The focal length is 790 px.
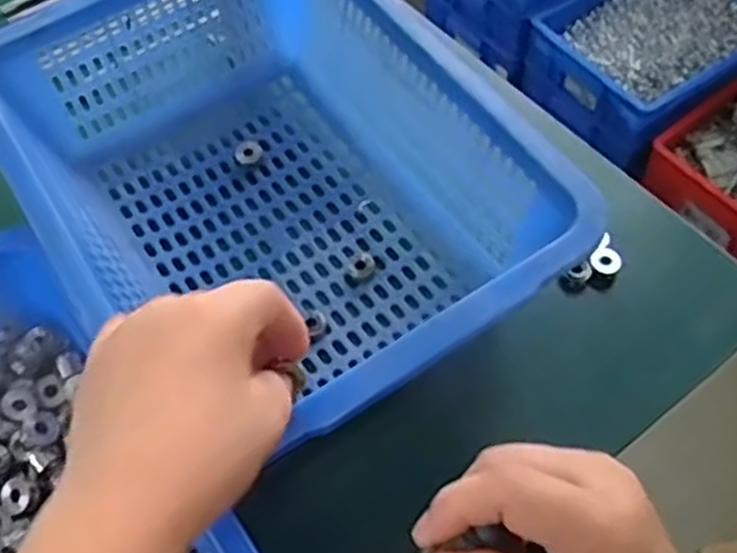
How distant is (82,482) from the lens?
0.263 metres

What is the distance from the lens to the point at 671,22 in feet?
5.220

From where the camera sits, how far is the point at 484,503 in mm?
291

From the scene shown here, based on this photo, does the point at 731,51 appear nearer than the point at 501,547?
No

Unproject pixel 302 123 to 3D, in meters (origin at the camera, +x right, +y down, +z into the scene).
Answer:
(-0.053, -0.121, 0.623)

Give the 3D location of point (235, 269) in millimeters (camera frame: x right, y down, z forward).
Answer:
(-95, -5, 561)

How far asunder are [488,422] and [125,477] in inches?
13.48

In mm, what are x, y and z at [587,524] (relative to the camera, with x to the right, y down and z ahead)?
(77, 88, 282)

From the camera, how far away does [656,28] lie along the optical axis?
157.3 cm

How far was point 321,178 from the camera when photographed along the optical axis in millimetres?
598

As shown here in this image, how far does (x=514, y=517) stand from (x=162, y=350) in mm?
140

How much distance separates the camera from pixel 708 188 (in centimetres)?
136.4

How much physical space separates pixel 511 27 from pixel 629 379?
1237 millimetres

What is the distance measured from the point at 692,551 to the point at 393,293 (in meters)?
0.907

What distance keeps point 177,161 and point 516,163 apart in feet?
0.899

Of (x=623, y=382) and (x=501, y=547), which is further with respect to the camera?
(x=623, y=382)

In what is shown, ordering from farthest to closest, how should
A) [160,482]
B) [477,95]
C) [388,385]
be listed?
[477,95] > [388,385] > [160,482]

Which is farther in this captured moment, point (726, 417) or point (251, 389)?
point (726, 417)

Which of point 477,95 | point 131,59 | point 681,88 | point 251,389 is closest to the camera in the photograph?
point 251,389

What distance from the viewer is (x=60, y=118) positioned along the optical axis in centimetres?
56.5

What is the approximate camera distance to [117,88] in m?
0.581

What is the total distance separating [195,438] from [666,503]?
1.104 meters

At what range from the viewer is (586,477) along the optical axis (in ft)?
0.991
